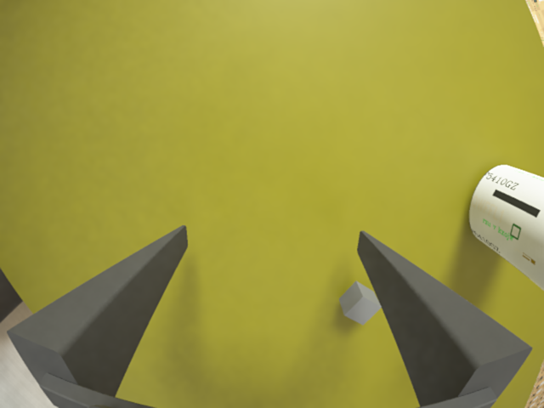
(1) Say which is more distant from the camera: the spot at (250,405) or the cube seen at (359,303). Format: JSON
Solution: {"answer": "spot at (250,405)"}
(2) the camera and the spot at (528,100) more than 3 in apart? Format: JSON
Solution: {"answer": true}
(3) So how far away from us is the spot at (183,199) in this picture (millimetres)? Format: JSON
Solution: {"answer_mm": 182}
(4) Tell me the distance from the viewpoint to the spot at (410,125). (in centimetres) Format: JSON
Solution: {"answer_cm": 16.5}
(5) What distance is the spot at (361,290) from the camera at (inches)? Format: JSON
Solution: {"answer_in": 7.5}
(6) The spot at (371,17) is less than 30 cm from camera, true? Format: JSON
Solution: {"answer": true}
